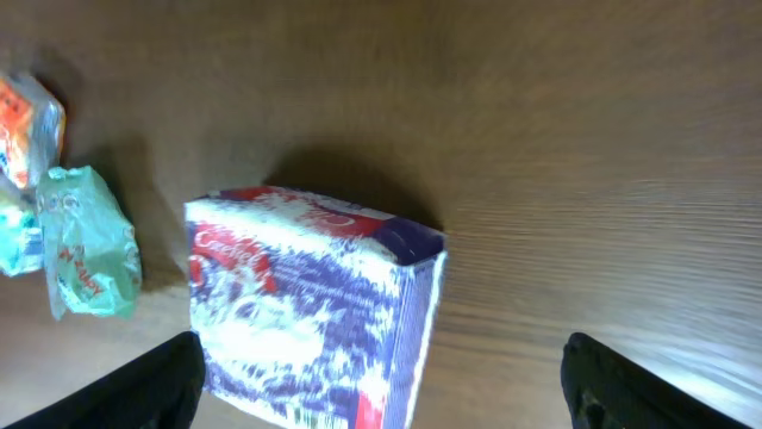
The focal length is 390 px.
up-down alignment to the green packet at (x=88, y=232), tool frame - 5.4 cm down
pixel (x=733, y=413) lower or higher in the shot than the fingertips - lower
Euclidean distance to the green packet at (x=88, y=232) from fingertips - 27.0 cm
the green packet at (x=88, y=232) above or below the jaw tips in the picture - above
